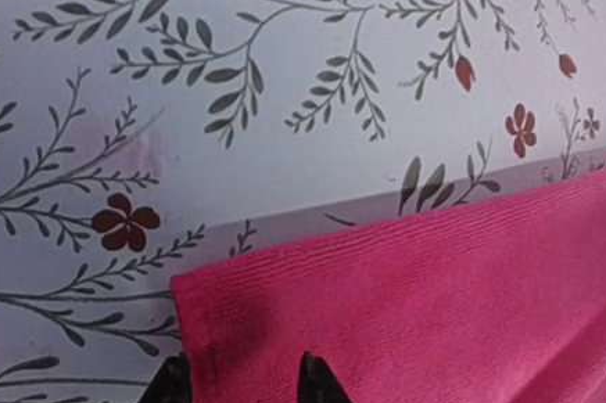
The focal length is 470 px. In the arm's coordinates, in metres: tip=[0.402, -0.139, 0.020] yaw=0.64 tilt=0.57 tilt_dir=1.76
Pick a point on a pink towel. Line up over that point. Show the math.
Pink towel: pixel (495, 334)
Spot straight below the gripper: (230, 354)
Gap right in the image ≈ 0.083 m
Gap up in the image ≈ -0.009 m (measured parallel to the ground, though from here the point appears above the landing spot)
Image right, in the arm's axes = (cos(yaw), sin(yaw)) = (cos(0.64), sin(0.64)) = (0.802, 0.597)
Image up, in the arm's axes = (-sin(yaw), cos(yaw)) = (-0.597, 0.802)
Move = gap right · image right + gap up · image up = 0.083 · (0.802, 0.597) + (-0.009) · (-0.597, 0.802) = (0.072, 0.042) m
Target = tip + move = (0.402, -0.139) + (0.072, 0.042) = (0.474, -0.097) m
Distance to move = √(0.072² + 0.042²) = 0.083 m
Already lined up (within 0.02 m)? 0.083 ≥ 0.02, so no
